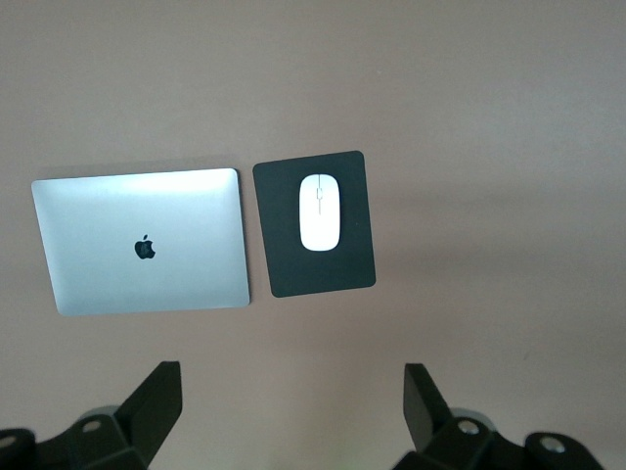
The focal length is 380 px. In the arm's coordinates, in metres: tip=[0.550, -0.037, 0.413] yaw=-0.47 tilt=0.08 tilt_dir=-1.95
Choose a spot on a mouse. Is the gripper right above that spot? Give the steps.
Mouse: at (320, 222)
Where the gripper would land: (307, 237)
Offset right in the image ≈ 0.020 m
Offset up in the image ≈ 0.021 m
Image right, in the arm's axes = (cos(yaw), sin(yaw)) = (cos(-0.47), sin(-0.47)) = (0.892, -0.453)
Image up, in the arm's axes = (-sin(yaw), cos(yaw)) = (0.453, 0.892)
Move = offset right × image right + offset up × image up = 0.020 × (0.892, -0.453) + 0.021 × (0.453, 0.892) = (0.027, 0.010) m
New position = tip + move = (0.550, -0.037) + (0.027, 0.010) = (0.577, -0.027) m
Length of the move = √(0.027² + 0.010²) = 0.029 m
Lined up (within 0.02 m)? 0.029 ≥ 0.02, so no
